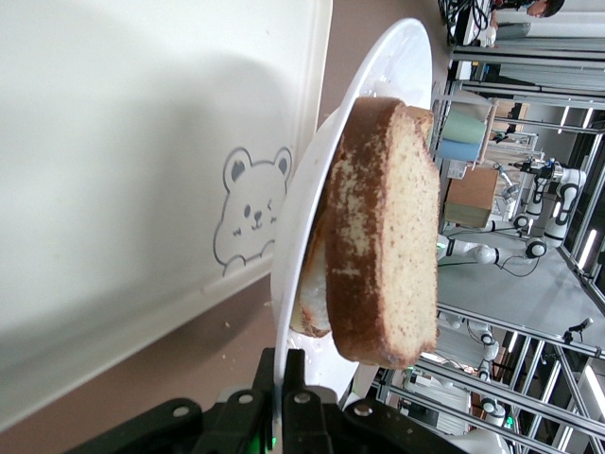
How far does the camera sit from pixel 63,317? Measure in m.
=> 0.174 m
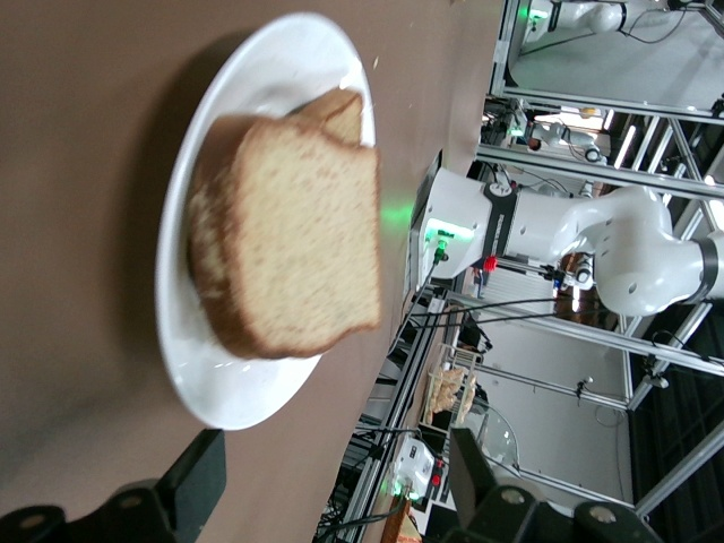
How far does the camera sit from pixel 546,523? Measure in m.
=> 0.103 m
